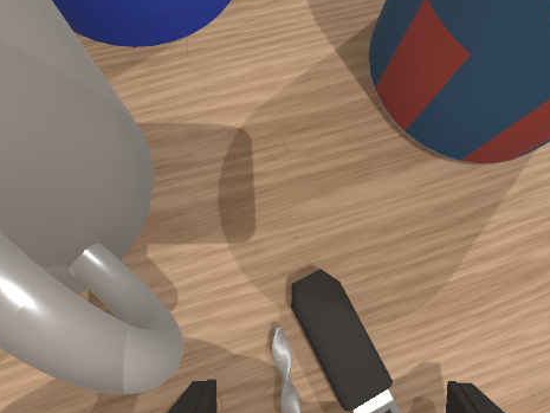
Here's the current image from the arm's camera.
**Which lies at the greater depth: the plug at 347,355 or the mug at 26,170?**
The plug.

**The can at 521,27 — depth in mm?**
78 mm.

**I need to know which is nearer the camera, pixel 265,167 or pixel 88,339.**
Pixel 88,339.

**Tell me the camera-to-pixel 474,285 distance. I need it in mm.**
129 mm.

